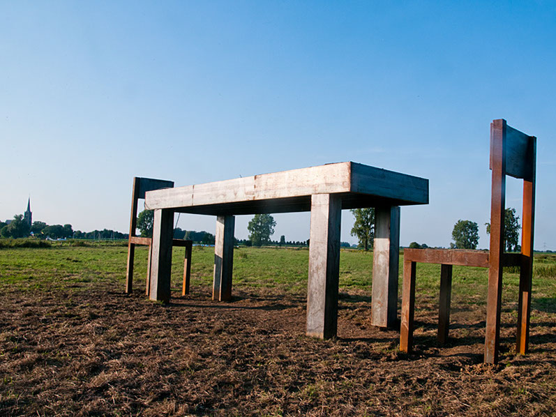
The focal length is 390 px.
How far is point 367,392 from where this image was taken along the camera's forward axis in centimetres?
417

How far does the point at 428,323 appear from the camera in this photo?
8.21 meters

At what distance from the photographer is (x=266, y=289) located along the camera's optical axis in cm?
1372

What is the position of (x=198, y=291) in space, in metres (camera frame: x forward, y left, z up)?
(13.12, 2.64, -2.76)

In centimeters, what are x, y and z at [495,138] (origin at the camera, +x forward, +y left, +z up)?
(512, -291, 93)

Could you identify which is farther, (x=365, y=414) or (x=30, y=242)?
(x=30, y=242)

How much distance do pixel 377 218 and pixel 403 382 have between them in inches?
166

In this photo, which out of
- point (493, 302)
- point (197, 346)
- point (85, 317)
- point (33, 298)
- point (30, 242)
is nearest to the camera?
point (493, 302)

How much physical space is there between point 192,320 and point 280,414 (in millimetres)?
4763

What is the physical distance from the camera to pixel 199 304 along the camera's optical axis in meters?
10.5

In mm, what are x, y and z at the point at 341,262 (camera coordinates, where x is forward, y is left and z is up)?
(30901, -5065, -4314)

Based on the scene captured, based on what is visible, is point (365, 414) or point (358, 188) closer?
point (365, 414)

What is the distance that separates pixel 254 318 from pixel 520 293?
5.14 metres

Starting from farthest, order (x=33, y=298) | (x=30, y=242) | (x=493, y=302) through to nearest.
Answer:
(x=30, y=242), (x=33, y=298), (x=493, y=302)

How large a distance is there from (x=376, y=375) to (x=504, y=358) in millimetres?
2131

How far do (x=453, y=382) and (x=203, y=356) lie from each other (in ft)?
10.4

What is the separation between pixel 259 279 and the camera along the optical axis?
17162 millimetres

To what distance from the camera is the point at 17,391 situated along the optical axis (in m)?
4.01

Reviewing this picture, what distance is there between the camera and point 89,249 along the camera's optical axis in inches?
1557

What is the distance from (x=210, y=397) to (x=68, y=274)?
1493cm

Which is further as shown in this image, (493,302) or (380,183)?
(380,183)

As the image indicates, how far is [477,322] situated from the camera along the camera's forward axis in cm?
832

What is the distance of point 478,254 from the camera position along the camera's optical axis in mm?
5119
